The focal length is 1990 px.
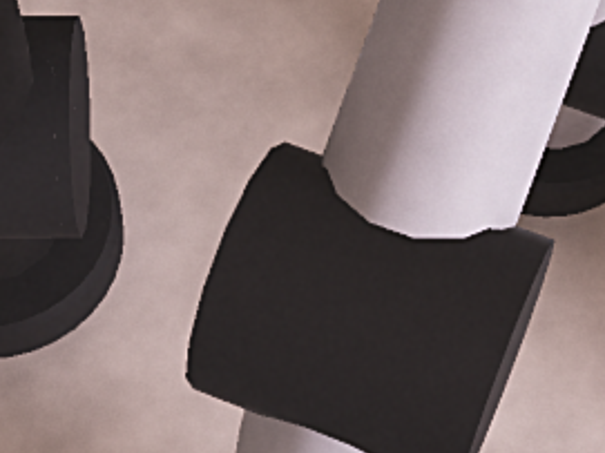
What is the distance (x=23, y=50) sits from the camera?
873 mm

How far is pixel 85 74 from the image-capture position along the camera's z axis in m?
0.982

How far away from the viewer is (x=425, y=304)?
627 millimetres

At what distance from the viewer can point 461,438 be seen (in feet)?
2.067

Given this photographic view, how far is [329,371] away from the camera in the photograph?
0.636 m

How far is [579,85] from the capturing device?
968 mm

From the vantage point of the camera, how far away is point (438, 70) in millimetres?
640

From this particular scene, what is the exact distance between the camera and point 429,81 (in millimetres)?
640

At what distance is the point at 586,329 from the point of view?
1041 mm
